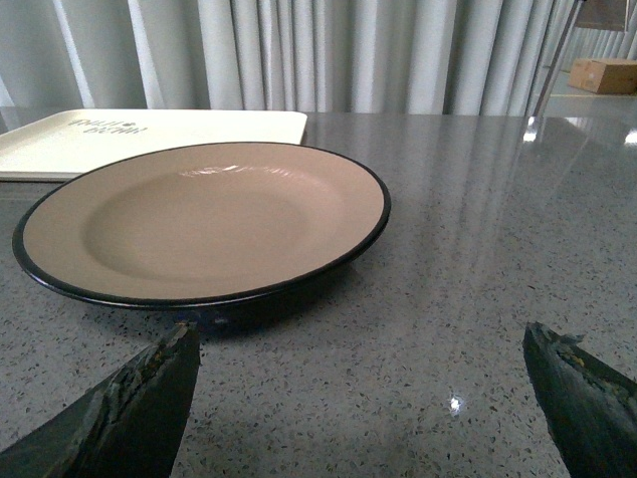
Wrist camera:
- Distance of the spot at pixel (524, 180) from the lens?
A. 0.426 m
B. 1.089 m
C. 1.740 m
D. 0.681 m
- A
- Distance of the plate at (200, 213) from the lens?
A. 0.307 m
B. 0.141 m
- A
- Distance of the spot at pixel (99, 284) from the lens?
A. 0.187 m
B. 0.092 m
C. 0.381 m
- A
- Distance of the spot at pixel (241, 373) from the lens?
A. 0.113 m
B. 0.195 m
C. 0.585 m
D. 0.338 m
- B
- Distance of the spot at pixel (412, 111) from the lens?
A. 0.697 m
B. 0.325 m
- A
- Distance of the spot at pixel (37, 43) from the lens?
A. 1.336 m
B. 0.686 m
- B
